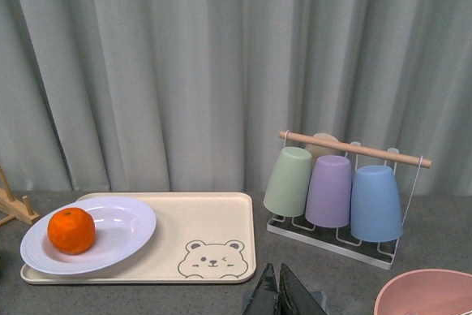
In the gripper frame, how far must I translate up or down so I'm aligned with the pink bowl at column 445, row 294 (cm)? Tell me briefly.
Shift 23.3 cm down.

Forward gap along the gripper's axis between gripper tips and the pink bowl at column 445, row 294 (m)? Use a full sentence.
To be level with the pink bowl at column 445, row 294, the gripper must still advance 0.211 m.

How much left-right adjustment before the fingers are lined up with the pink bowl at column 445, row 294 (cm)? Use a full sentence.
Centering the tool tip on the pink bowl at column 445, row 294 calls for a sideways translation of 24.6 cm right.

